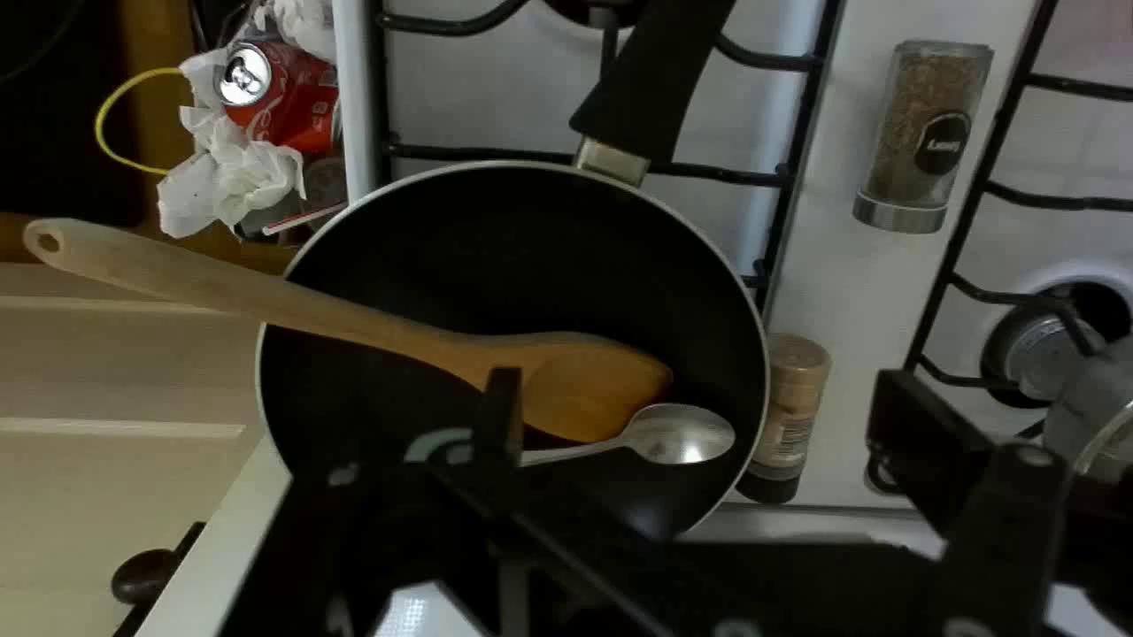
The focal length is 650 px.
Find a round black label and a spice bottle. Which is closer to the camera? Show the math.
Round black label: at (942, 142), depth ≈ 31.8 cm
Spice bottle: at (800, 359), depth ≈ 38.8 cm
Compare the depths: 31.8 < 38.8
Answer: round black label
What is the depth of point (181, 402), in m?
0.956
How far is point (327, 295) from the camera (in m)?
0.304
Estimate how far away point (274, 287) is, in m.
0.278
